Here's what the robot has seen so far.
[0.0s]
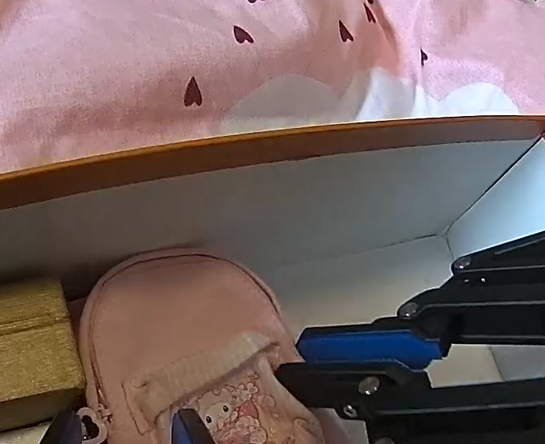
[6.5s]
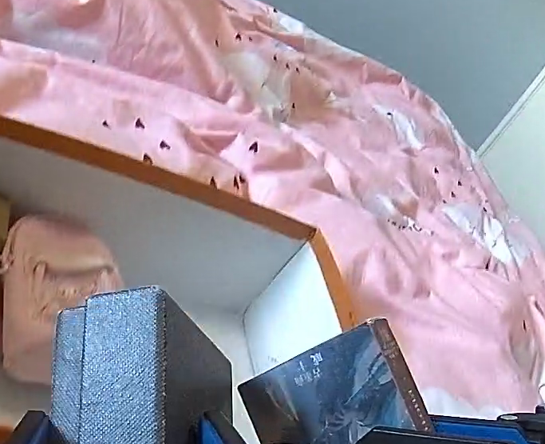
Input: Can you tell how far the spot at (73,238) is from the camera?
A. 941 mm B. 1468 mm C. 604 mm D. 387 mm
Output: D.
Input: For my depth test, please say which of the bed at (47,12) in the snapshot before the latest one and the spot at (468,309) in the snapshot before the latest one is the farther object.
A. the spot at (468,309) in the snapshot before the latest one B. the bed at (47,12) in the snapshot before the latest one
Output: B.
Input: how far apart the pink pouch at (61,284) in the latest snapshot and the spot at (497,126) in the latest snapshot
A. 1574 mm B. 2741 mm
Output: B.
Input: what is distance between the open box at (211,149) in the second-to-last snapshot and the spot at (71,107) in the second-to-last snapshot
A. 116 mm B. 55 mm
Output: A.
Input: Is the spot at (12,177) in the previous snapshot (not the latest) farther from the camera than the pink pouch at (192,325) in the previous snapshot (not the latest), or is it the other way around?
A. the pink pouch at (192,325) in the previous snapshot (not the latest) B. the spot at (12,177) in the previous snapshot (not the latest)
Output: A.
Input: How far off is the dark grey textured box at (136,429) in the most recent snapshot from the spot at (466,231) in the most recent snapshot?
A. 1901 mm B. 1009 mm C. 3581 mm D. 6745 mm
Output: B.
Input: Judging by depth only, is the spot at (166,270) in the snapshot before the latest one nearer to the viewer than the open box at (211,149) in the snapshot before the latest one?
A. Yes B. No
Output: B.
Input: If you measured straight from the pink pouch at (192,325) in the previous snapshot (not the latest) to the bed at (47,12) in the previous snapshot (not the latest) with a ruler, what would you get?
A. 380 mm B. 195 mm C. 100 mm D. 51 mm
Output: B.
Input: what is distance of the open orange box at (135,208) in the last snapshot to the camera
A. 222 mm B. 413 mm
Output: B.
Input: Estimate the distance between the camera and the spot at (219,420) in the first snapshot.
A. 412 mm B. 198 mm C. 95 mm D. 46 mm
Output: B.
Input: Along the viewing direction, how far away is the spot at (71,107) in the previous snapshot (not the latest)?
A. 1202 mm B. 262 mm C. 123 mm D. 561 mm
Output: B.
